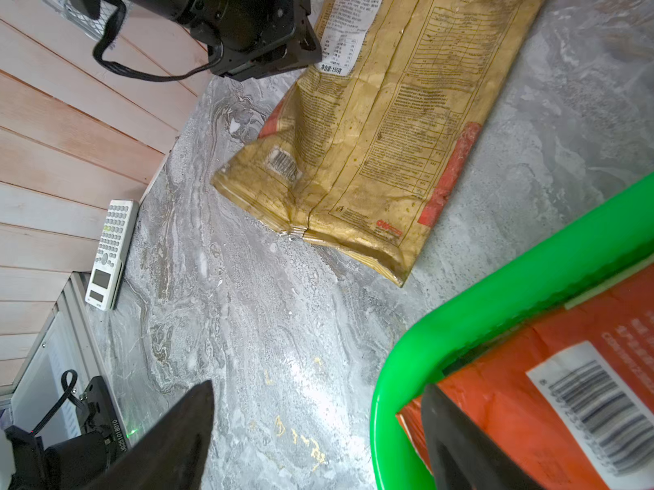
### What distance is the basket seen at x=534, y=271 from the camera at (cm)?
11.9cm

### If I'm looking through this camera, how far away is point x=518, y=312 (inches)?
5.0in

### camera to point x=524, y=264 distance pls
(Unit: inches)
4.7in

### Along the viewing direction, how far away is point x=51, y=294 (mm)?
510mm

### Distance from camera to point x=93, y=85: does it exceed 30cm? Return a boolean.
true

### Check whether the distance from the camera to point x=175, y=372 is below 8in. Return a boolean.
false

